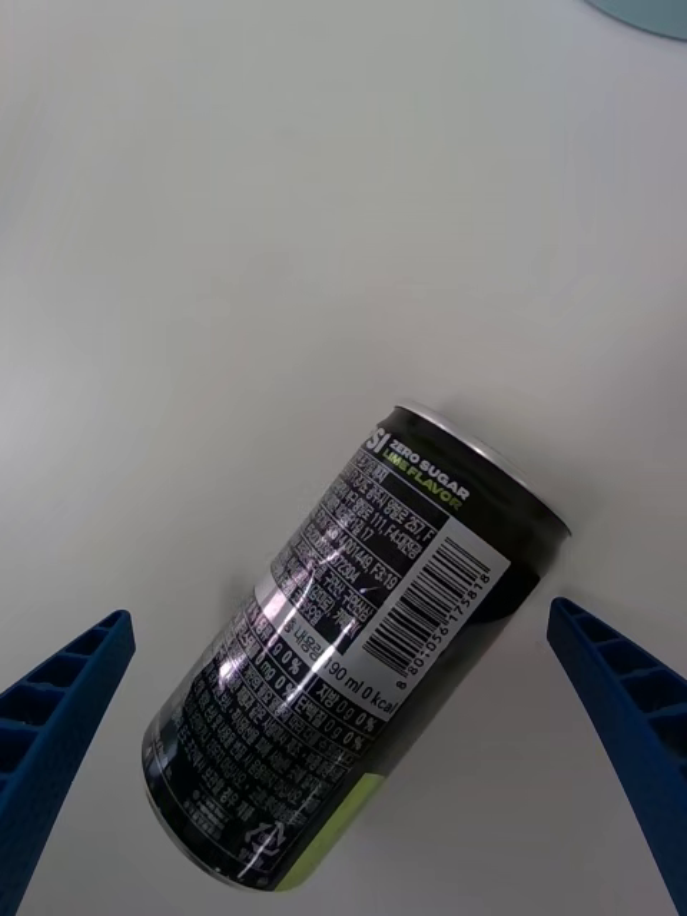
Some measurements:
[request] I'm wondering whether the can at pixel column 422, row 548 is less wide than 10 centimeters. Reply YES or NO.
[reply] YES.
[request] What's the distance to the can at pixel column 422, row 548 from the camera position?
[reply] The can at pixel column 422, row 548 sits about 11.3 centimeters away.
